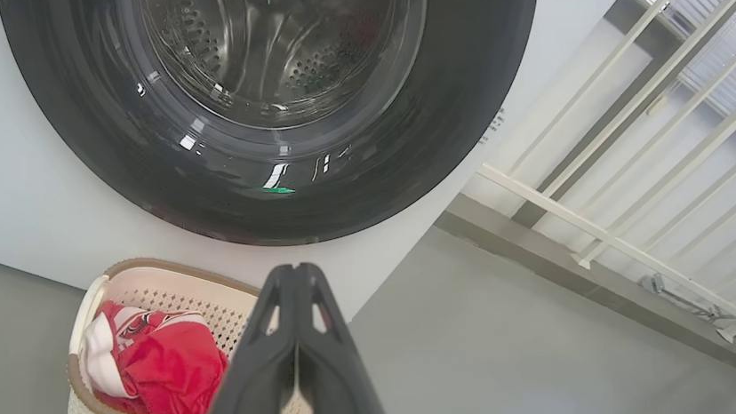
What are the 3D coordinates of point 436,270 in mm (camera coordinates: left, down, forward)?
(-206, 199, 1369)

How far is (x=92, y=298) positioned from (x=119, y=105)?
0.210m

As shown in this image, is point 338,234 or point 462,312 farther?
point 462,312

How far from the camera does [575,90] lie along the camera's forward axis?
1.691m

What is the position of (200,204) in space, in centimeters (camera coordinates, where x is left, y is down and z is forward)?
(19.6, -0.2, 49.0)

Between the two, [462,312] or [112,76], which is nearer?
[112,76]

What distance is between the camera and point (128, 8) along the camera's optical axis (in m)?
0.430

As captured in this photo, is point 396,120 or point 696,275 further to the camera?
point 696,275

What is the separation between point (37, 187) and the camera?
1.572 feet

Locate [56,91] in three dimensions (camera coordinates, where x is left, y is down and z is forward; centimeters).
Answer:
(31.2, -11.8, 39.8)

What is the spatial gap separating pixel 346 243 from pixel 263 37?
11.22 inches

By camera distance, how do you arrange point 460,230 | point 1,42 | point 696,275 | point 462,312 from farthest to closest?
1. point 696,275
2. point 460,230
3. point 462,312
4. point 1,42

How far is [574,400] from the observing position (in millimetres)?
1223

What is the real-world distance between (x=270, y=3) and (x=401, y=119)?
0.634 ft

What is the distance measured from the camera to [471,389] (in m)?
0.989

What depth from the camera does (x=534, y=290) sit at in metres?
1.724

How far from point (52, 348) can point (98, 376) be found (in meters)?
0.156

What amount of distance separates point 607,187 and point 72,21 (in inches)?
79.19

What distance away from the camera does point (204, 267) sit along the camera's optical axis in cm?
58.7

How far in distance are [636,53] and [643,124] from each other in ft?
0.973

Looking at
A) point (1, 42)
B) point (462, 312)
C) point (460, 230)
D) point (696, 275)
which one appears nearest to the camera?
point (1, 42)

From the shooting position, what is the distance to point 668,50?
5.647 feet

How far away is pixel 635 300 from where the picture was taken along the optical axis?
82.39 inches
